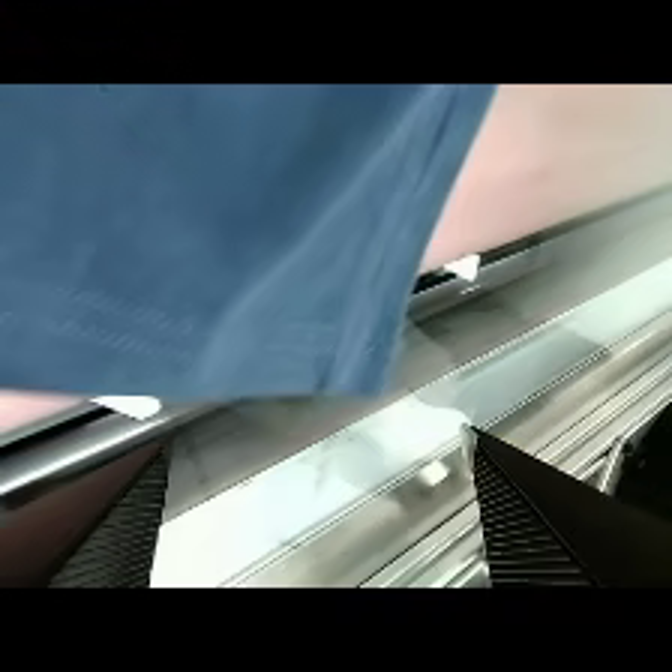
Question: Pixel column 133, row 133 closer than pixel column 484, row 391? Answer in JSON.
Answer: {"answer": true}

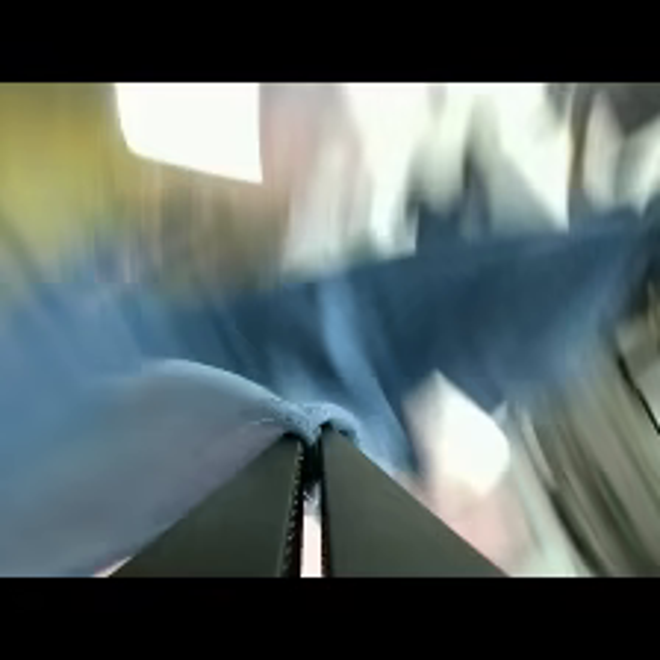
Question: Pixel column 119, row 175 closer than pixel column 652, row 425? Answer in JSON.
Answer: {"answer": true}

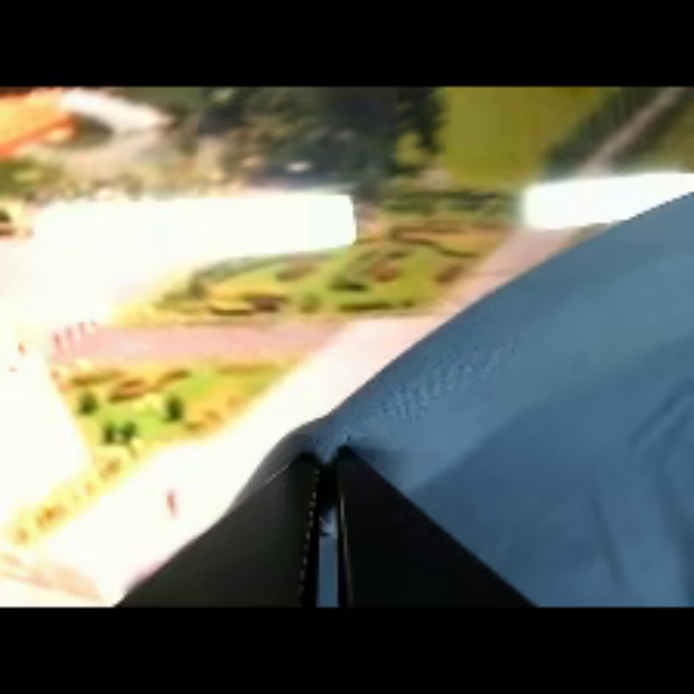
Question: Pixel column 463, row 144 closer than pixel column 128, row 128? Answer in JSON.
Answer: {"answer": false}

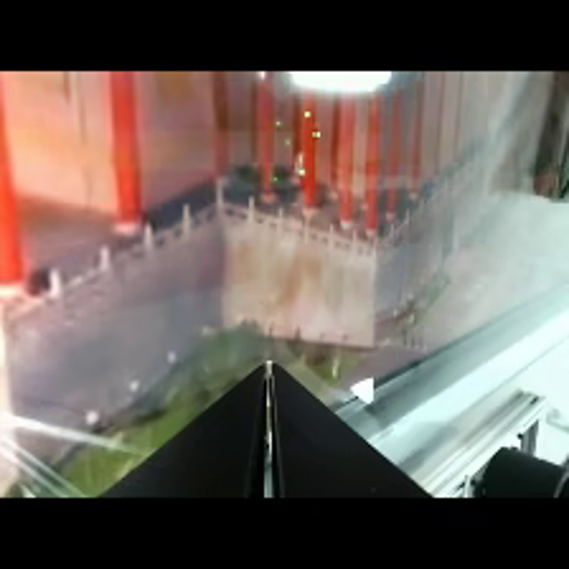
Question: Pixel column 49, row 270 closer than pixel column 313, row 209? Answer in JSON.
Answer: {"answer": true}

